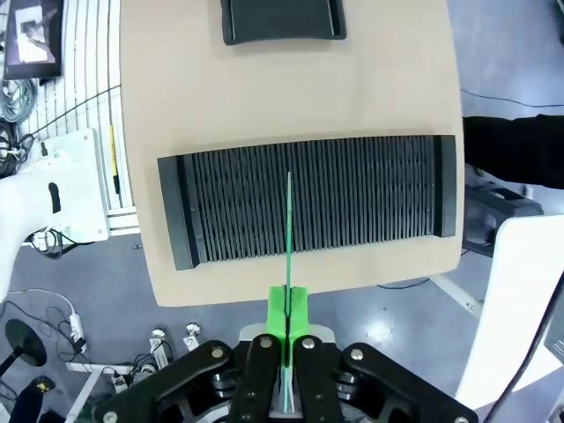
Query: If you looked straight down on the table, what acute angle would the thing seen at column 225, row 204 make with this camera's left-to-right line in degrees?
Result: 5°
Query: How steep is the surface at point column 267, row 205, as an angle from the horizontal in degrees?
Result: 3°
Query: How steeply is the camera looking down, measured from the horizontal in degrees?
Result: 77°
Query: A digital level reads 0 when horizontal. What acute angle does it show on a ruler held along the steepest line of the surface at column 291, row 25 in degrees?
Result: 1°
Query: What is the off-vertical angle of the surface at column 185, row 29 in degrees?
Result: 90°
